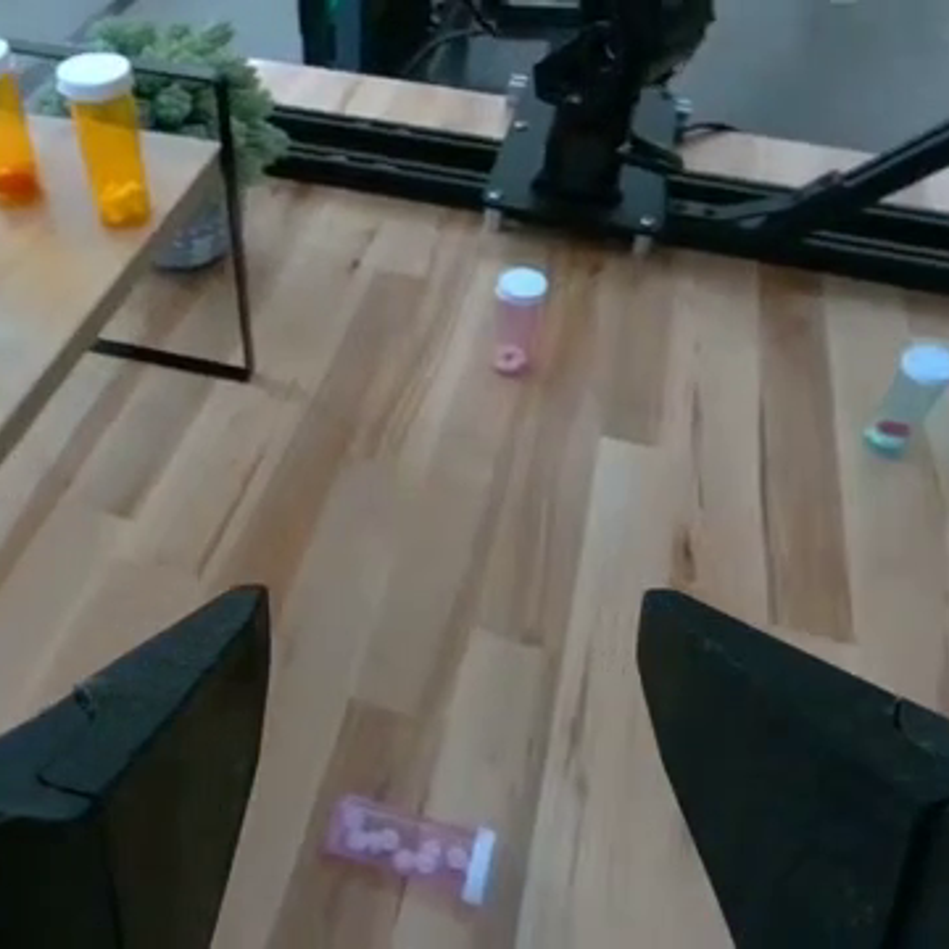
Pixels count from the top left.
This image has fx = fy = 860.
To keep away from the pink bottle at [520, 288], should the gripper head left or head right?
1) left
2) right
1) left
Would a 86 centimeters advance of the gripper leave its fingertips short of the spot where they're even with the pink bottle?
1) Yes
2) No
2) No
